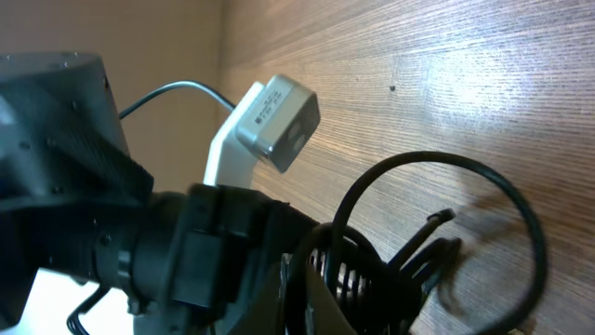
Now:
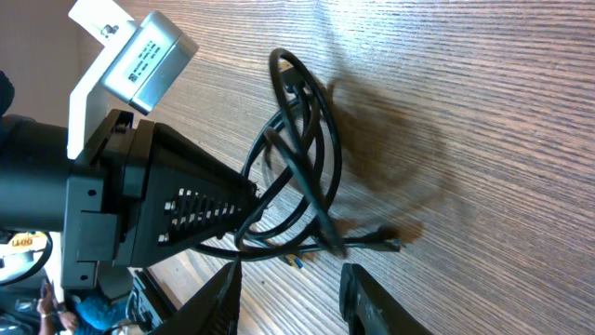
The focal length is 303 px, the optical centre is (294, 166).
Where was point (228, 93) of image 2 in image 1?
[338, 177]
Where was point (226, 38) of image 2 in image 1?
[337, 128]
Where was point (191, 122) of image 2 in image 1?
[304, 198]
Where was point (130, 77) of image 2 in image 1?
moved
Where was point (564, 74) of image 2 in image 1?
out of view
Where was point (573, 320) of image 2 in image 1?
out of view
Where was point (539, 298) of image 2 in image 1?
out of view
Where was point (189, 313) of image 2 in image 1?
on the gripper
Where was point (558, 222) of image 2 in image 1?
out of view
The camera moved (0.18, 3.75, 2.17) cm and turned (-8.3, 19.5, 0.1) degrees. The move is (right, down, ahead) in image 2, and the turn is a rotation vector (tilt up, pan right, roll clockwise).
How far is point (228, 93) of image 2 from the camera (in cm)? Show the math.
In image 1: (338, 177)
Lens distortion: small
Without the rotation = (338, 177) rotated by (8.3, -19.5, -0.1) degrees = (234, 132)
Shift in y = 132 - 93 = 39 px
Pixels from centre = 132 - 166 = -34 px
Depth = (focal length × move down - pixels from centre × move ahead) / shift = (303 × 3.75 - (-34) × 2.17) / 39 = (1136.25 - (-73.78)) / 39 = 1210.03 / 39 = 31.0 cm
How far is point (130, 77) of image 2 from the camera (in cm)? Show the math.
In image 1: it moved, so can't triangulate
Depth ≈ 13.2 cm
